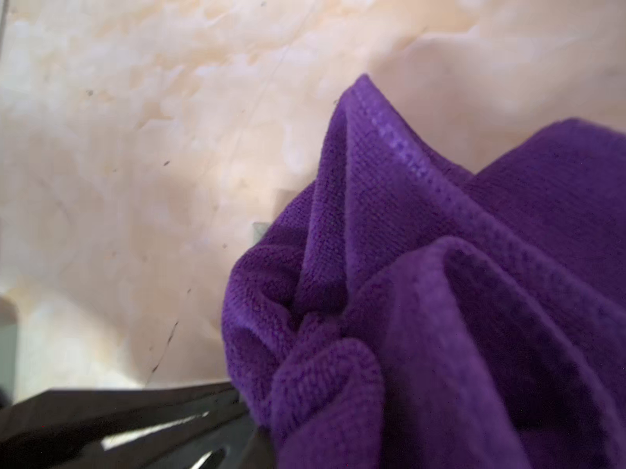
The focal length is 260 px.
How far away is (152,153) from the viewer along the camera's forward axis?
0.502 feet

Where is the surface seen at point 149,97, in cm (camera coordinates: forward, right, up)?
(15.3, -9.8, 7.7)

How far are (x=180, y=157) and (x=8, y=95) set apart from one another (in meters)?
0.174

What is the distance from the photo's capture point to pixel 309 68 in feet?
0.407

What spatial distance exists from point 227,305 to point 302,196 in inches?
1.80

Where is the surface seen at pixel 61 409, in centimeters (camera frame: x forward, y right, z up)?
(9.7, -9.6, -6.2)

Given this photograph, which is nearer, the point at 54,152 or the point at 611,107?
the point at 611,107

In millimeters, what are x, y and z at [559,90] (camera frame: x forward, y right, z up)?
(99, 90, 49)

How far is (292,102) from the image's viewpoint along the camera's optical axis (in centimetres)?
12.7

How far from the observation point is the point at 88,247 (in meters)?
0.170

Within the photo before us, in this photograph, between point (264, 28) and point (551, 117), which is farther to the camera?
point (264, 28)

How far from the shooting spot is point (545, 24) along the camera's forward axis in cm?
9.9

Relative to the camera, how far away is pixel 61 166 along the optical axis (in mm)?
177

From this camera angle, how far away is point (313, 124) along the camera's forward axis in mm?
124

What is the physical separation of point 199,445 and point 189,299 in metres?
0.067

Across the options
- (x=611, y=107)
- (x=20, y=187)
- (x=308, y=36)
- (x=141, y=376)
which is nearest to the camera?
(x=611, y=107)

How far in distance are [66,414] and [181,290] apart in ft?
0.211

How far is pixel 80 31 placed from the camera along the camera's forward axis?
16.9 centimetres

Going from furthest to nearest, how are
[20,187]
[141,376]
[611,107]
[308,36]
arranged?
1. [20,187]
2. [141,376]
3. [308,36]
4. [611,107]

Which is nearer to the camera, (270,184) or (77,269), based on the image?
(270,184)

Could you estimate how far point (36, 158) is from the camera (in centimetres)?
18.4

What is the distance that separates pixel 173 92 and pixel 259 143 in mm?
64
